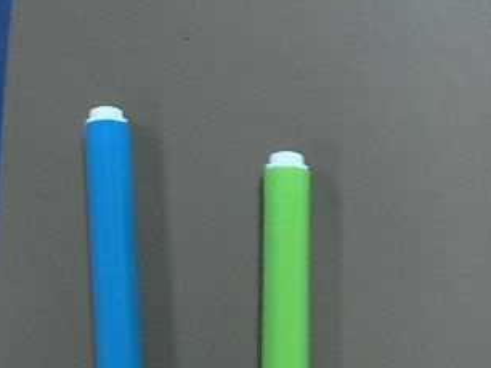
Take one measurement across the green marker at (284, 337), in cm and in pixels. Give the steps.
Actual span: about 1.6 cm
Edges: (262, 337), (308, 337)
Span in the image = 308 - 262 = 46 px
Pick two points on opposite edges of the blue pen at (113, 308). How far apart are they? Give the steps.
Actual span: about 1.5 cm
Edges: (93, 309), (138, 307)
Span in the image = sqrt((138 - 93)^2 + (309 - 307)^2) = 45 px
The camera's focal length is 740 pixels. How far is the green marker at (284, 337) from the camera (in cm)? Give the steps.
Distance = focal length * actual span / span in the image = 740 * 1.6 / 46 = 25.7 cm
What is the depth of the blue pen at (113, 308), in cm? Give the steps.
Distance = focal length * actual span / span in the image = 740 * 1.5 / 45 = 24.7 cm
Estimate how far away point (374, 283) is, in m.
0.27
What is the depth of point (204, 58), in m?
0.28
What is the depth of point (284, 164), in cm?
26.1
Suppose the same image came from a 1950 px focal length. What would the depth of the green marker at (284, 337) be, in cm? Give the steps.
Distance = focal length * actual span / span in the image = 1950 * 1.6 / 46 = 67.8 cm
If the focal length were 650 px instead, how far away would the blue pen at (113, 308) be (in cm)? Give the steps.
Distance = focal length * actual span / span in the image = 650 * 1.5 / 45 = 21.7 cm
